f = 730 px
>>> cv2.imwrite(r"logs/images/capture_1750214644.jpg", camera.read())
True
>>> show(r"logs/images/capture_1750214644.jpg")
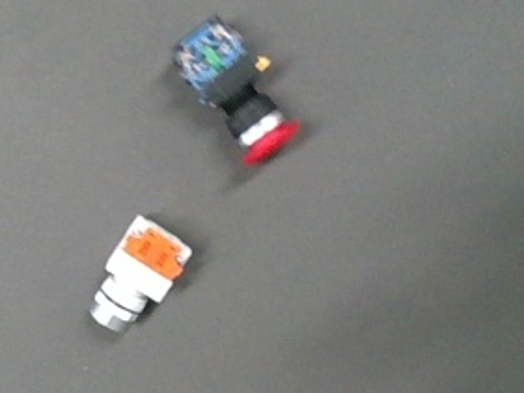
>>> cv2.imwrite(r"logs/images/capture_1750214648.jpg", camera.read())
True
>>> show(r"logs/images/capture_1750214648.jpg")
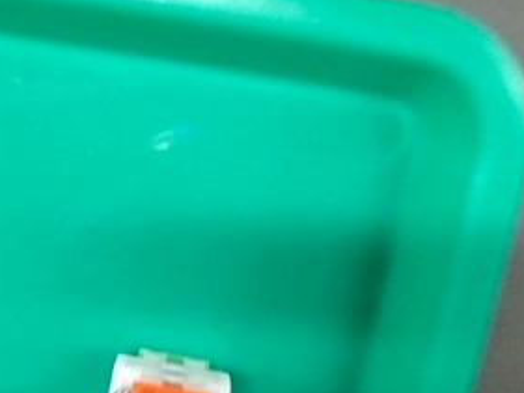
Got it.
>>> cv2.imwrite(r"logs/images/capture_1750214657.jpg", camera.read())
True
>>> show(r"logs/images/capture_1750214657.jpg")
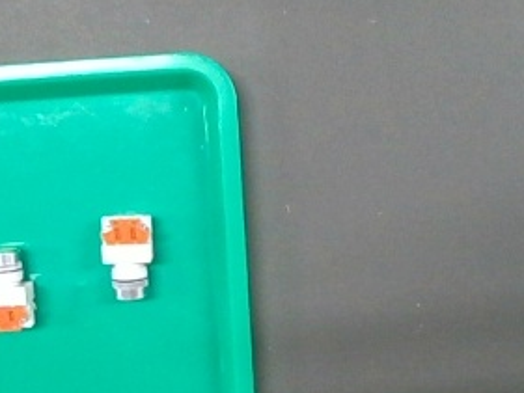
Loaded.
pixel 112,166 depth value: 56.2 cm.
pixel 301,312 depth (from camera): 58.3 cm.
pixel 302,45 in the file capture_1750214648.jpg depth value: 20.6 cm.
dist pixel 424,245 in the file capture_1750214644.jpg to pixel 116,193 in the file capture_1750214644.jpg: 19.0 cm.
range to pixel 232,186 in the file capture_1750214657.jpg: 54.2 cm.
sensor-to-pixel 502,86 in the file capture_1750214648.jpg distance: 20.4 cm.
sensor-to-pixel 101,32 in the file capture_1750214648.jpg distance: 21.3 cm.
